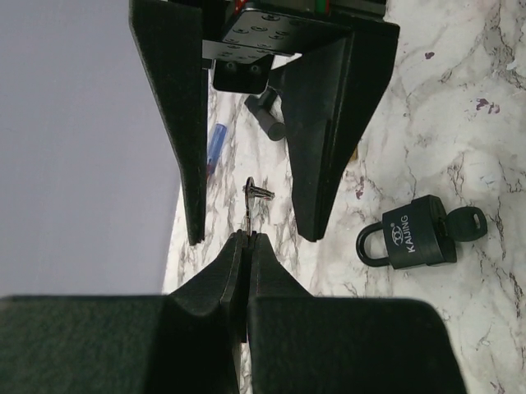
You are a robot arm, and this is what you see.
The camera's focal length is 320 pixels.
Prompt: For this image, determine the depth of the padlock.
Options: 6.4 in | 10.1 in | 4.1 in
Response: 10.1 in

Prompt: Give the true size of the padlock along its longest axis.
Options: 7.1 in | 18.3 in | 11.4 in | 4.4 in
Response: 4.4 in

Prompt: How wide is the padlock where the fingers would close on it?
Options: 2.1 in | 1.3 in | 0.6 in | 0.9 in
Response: 2.1 in

